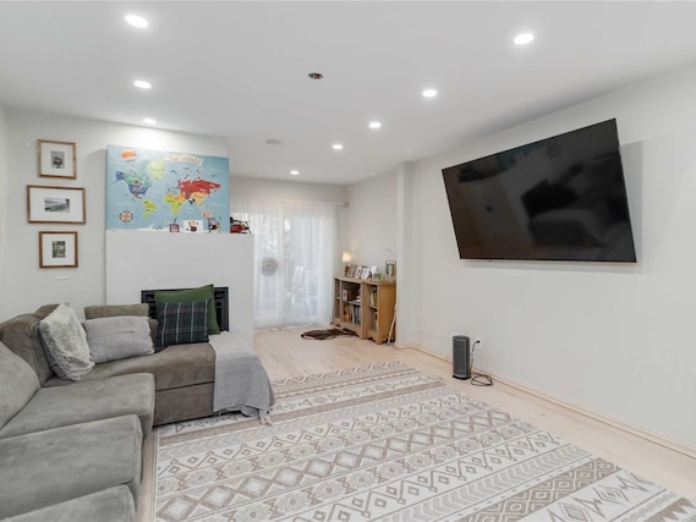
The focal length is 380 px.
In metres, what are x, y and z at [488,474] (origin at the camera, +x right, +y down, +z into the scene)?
(0.83, 1.26, 2.19)

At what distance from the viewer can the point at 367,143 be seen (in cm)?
416

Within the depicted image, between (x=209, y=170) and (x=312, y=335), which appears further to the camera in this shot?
(x=312, y=335)

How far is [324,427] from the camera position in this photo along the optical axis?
2.80 m

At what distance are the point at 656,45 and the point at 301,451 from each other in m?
3.29

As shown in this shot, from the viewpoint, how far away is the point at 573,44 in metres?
2.15

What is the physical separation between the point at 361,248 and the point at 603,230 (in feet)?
13.2

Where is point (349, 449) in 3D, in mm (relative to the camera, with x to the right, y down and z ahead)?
(11, 1249, 2491)

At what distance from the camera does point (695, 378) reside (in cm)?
238

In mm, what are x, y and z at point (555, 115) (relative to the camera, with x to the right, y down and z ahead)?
(1790, -1252, 3199)

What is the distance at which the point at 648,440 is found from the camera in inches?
101

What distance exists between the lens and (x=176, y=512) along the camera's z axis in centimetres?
189

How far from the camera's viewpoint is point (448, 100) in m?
2.98

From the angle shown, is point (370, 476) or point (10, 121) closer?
point (370, 476)

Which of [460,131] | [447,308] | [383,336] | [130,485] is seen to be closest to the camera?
[130,485]

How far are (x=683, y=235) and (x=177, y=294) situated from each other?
4.00 meters

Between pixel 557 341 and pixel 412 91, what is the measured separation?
2420mm

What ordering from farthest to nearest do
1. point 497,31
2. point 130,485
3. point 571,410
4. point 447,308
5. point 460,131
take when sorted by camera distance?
1. point 447,308
2. point 460,131
3. point 571,410
4. point 497,31
5. point 130,485

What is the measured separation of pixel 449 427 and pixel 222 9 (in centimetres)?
299

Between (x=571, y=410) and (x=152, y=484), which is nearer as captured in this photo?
(x=152, y=484)

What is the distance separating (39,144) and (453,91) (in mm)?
3535

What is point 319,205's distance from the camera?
6520 mm

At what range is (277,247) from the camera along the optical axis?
6.21 m
